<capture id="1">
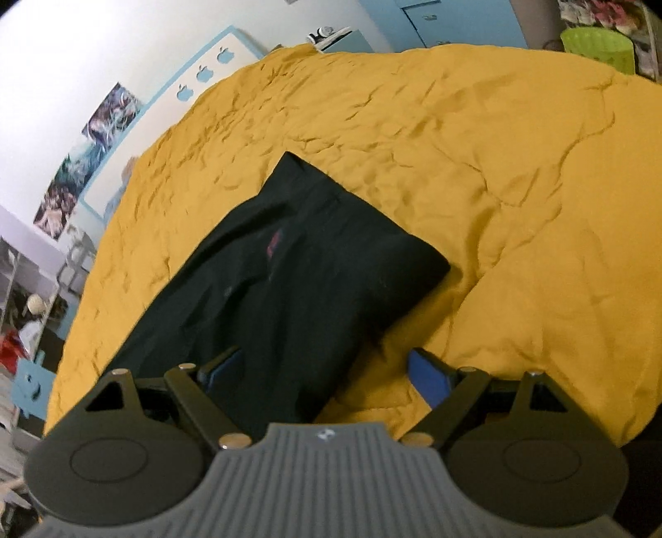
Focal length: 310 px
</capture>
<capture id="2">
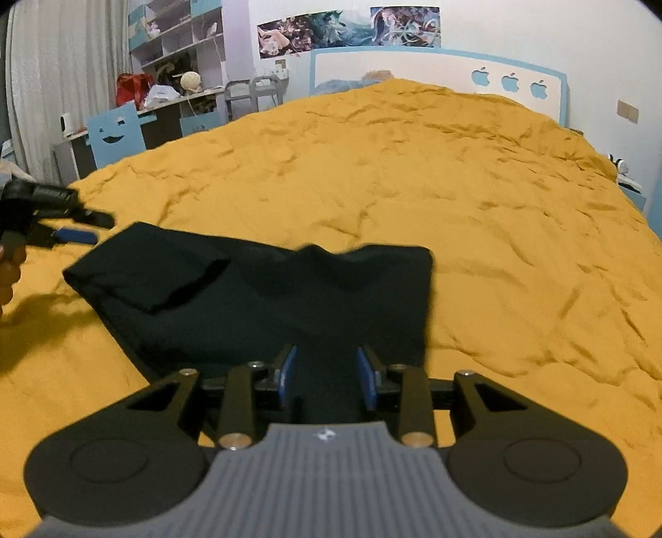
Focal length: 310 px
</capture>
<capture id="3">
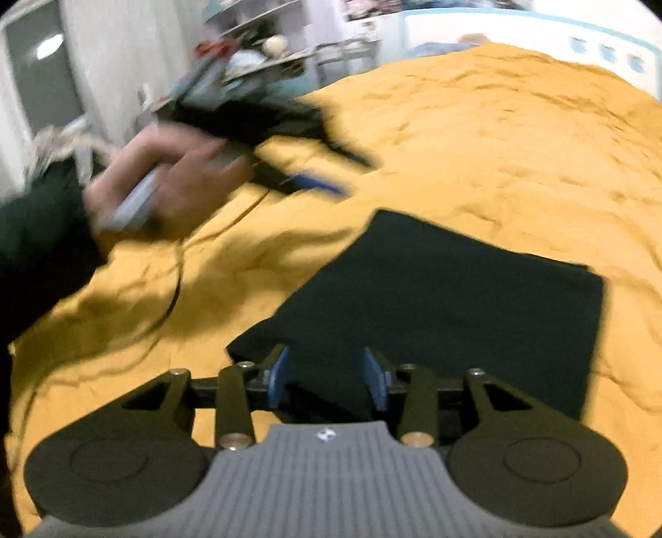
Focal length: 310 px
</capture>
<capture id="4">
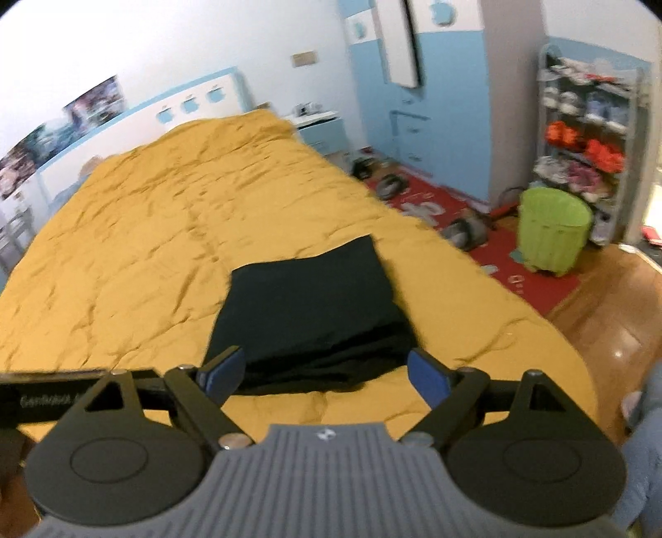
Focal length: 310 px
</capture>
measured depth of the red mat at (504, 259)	125.0 cm
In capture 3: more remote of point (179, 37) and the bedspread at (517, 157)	Point (179, 37)
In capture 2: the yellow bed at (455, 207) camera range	46.6 cm
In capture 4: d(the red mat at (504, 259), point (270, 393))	127.1 cm
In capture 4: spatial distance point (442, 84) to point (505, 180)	61.9 cm
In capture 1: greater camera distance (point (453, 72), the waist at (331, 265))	Point (453, 72)
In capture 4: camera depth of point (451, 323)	35.8 cm
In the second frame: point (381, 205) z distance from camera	48.2 cm
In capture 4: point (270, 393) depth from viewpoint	33.3 cm
